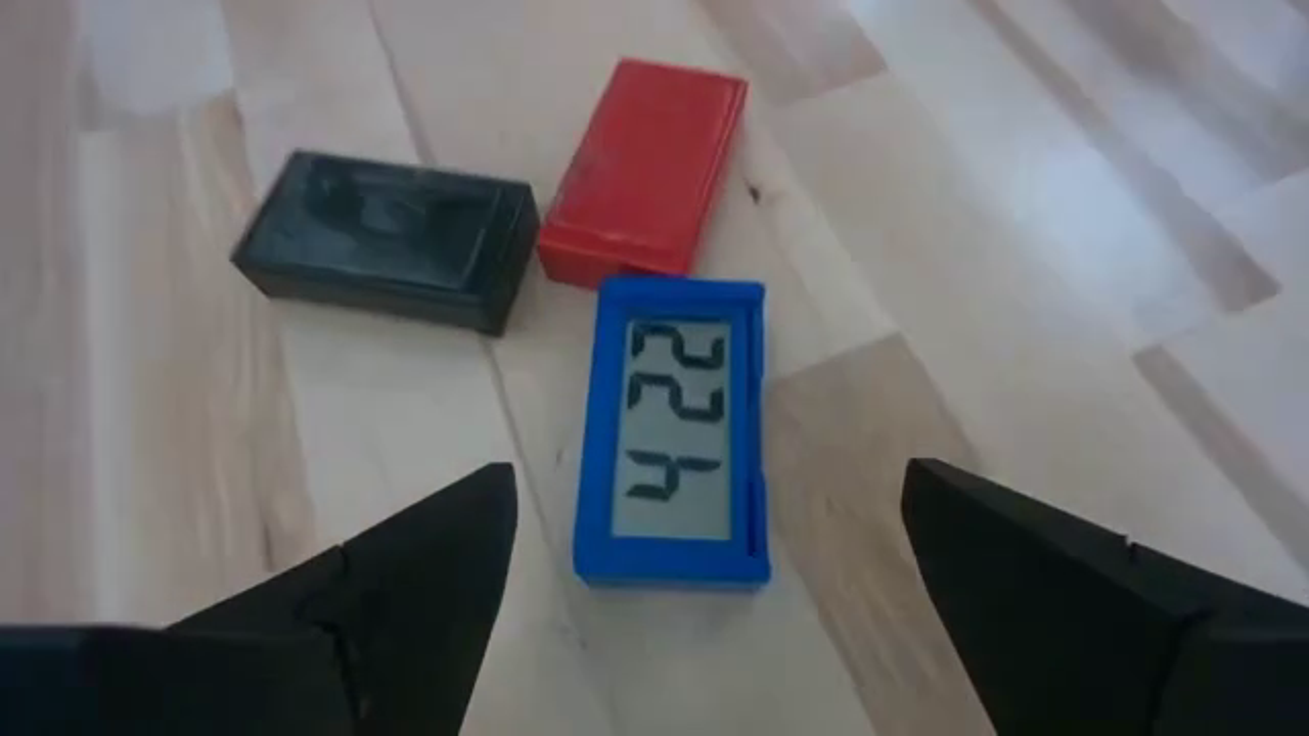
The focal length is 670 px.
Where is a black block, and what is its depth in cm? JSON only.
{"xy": [385, 238], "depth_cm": 15.0}
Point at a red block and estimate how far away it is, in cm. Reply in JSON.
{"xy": [645, 168], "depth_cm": 15.8}
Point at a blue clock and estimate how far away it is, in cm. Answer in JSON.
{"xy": [675, 434], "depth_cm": 13.2}
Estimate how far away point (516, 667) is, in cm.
12.5
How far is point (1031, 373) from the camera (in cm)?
14.8
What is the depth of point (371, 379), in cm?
15.2
